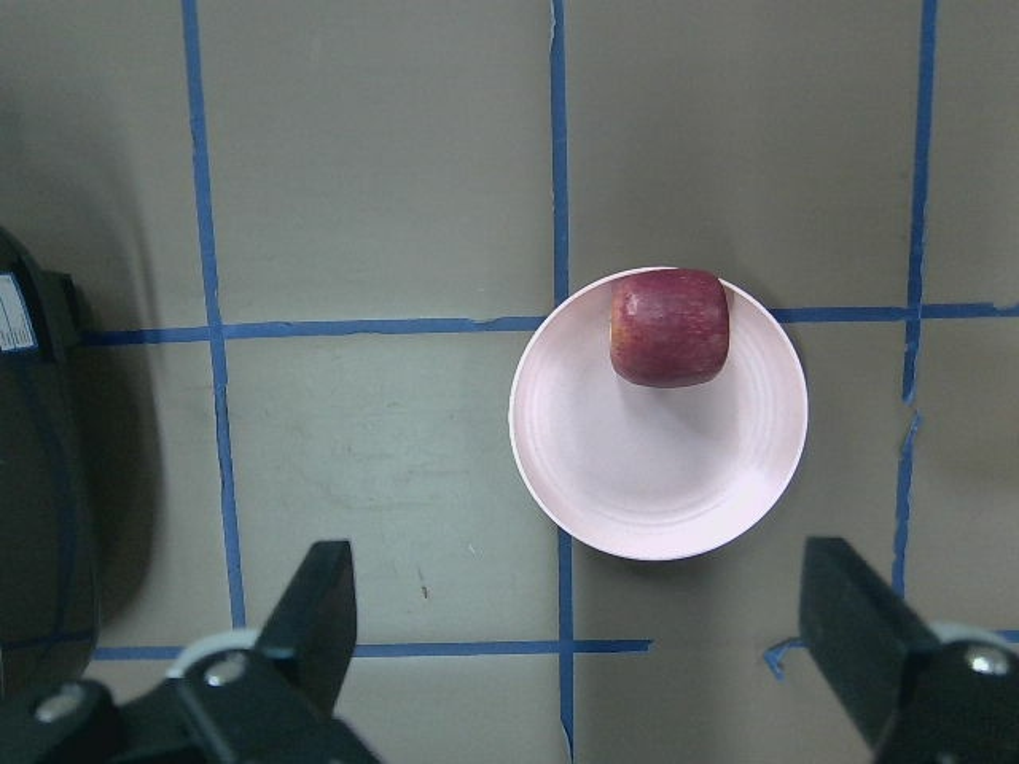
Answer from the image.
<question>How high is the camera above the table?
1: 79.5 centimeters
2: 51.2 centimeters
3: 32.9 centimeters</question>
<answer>2</answer>
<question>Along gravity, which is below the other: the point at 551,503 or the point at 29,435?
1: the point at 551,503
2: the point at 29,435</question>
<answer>1</answer>
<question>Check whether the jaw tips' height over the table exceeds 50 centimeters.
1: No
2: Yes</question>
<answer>1</answer>
